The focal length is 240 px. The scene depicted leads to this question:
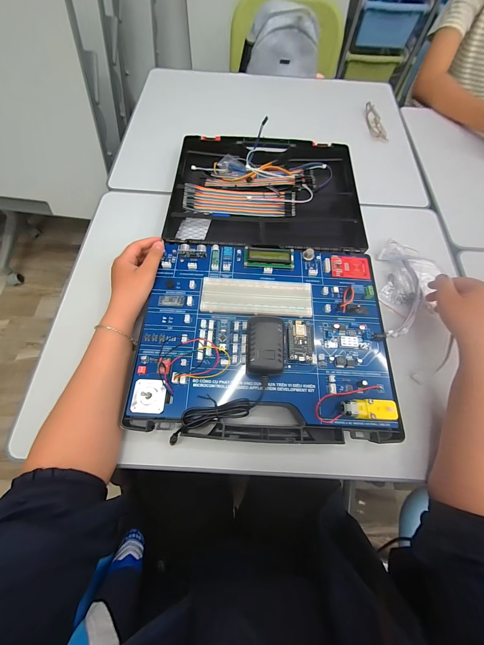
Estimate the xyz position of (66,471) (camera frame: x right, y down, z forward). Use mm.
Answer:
(-187, 159, 261)

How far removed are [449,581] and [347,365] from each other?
0.688 feet

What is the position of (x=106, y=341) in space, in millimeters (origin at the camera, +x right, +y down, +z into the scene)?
(-183, 26, 331)

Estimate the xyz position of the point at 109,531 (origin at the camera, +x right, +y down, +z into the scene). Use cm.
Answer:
(-13.1, 20.6, 24.1)

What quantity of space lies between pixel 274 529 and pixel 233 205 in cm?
54.2

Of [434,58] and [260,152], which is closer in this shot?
[260,152]

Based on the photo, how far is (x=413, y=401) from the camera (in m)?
0.360

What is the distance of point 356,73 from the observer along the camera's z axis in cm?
131.2

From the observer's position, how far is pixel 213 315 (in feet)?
1.199

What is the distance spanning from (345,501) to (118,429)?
82.0 centimetres

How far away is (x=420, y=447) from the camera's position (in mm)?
337

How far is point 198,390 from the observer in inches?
12.78

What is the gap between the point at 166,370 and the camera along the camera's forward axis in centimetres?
32.3

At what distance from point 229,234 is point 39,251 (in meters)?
1.286

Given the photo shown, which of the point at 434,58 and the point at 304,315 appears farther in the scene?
the point at 434,58

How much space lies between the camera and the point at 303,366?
0.337m

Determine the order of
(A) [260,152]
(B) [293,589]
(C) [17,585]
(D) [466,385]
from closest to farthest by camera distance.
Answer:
(C) [17,585] → (B) [293,589] → (D) [466,385] → (A) [260,152]

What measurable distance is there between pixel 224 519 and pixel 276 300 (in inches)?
12.66

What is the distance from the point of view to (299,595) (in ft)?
0.803

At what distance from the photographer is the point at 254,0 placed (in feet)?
2.446

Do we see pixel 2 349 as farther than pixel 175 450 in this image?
Yes

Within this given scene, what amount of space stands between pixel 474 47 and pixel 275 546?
1.250 metres

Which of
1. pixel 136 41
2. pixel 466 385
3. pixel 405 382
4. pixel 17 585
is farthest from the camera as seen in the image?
pixel 136 41
